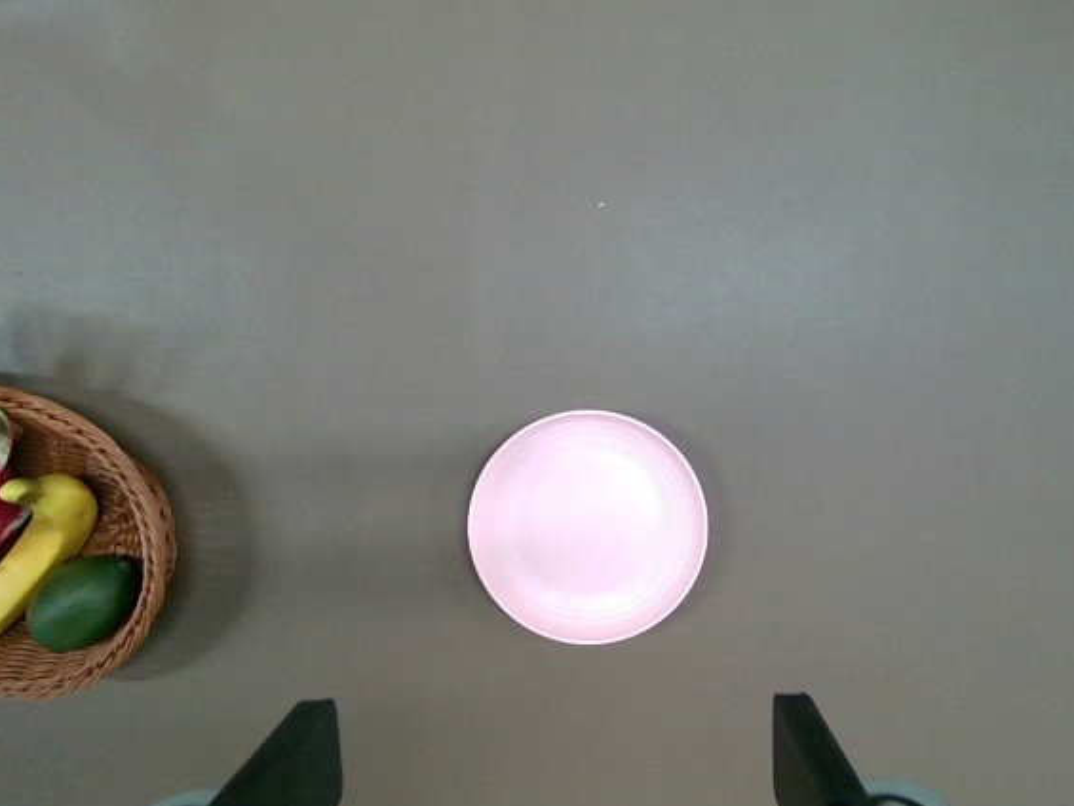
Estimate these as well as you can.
Side to side, the width of the pink plate is about 20 cm.
The distance from the camera to the pink plate is 62 cm.
The segment joining the basket at pixel (x=57, y=443) and the dragon fruit at pixel (x=6, y=516) has a length of 6 cm.
From the lens, the basket is about 59 cm away.
